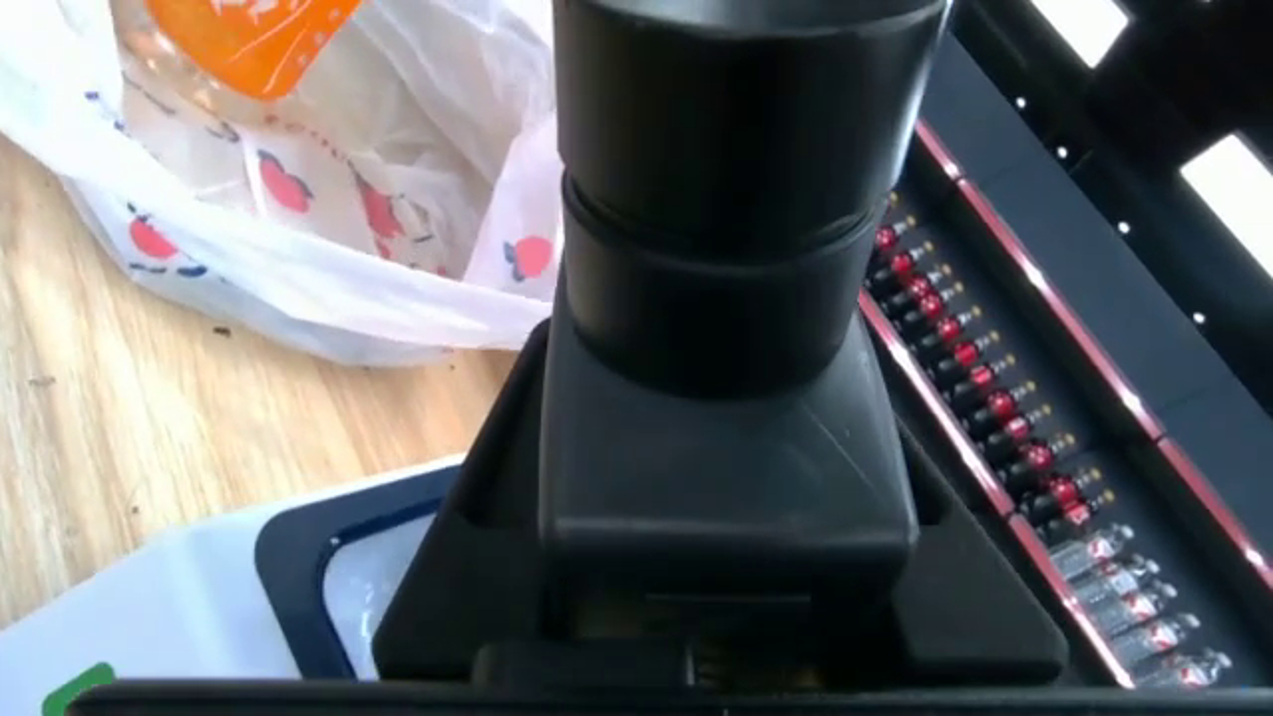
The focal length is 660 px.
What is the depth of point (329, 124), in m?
0.391
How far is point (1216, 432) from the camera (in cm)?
164.2
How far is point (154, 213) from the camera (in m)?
0.210
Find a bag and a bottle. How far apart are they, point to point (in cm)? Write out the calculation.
Bag: pixel (440, 58), depth ≈ 43.1 cm
Bottle: pixel (1085, 553), depth ≈ 163.7 cm
Gap in the image plane ≈ 143.4 cm
Depth gap = 163.7 - 43.1 = 120.6 cm
Total distance = √(gap in the image plane² + depth gap²) = √(143.4² + 120.6²) = 187.4 cm
